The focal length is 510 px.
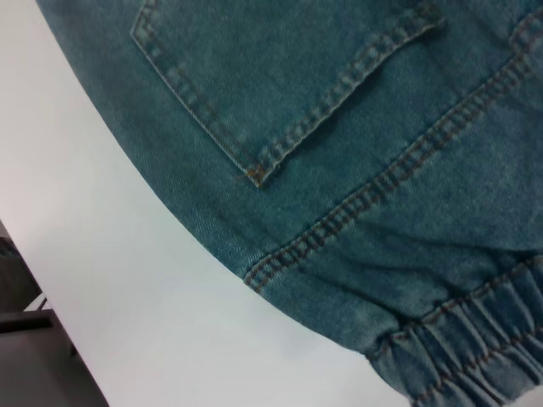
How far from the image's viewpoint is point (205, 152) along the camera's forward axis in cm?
26.3

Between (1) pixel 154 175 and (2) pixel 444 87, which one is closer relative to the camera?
(2) pixel 444 87

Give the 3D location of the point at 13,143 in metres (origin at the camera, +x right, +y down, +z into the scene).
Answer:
(-0.154, -0.036, 0.302)

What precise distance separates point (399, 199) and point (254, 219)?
0.069m

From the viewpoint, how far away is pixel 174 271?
0.263 m

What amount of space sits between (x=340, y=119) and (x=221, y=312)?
110mm

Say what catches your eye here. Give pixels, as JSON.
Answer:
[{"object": "dark floor", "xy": [12, 284]}, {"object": "waist", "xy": [474, 347]}]

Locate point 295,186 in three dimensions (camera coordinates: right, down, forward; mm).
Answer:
(9, -9, 243)

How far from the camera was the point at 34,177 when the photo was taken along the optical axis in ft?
0.971

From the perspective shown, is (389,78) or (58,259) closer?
(389,78)

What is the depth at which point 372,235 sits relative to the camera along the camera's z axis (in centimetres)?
22.6

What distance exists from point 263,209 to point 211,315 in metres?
0.059

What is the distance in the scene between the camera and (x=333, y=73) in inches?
9.59

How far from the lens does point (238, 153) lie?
25.4cm

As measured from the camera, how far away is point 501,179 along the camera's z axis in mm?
215

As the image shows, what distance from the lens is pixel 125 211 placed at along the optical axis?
0.904 ft

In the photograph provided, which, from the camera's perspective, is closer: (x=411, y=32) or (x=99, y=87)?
(x=411, y=32)

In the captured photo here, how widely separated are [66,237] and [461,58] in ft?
0.726
